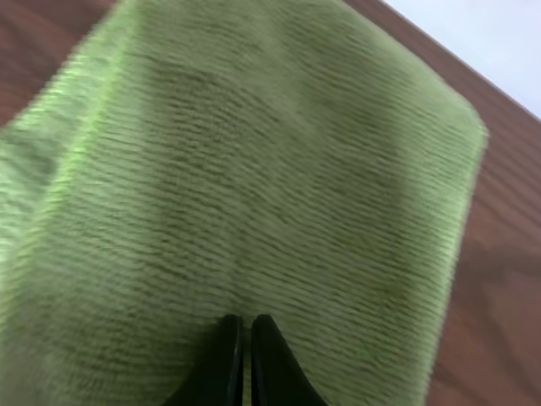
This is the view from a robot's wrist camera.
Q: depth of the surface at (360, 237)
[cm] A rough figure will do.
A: Approximately 15 centimeters.
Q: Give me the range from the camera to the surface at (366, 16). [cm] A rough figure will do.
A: Approximately 17 centimeters.
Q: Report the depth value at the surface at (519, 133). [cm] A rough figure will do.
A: Approximately 20 centimeters.
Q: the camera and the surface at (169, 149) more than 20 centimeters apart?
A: No.
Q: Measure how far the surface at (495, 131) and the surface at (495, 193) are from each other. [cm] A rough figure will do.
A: Approximately 3 centimeters.
